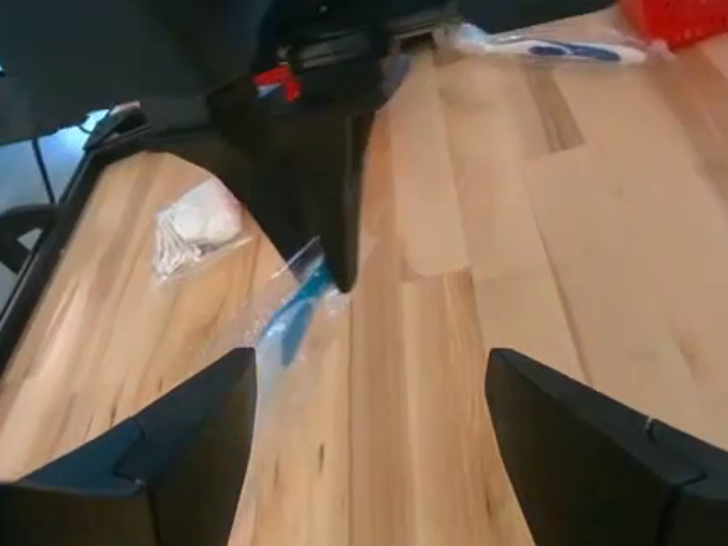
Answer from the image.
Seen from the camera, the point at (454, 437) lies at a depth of 272 mm.
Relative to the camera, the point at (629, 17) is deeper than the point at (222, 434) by 322 mm.
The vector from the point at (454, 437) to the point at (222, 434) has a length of 214 mm.
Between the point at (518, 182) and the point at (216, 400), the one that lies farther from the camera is the point at (518, 182).
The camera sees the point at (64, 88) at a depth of 97 mm.
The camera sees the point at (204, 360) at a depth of 370 mm.
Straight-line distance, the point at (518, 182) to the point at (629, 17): 156 mm.
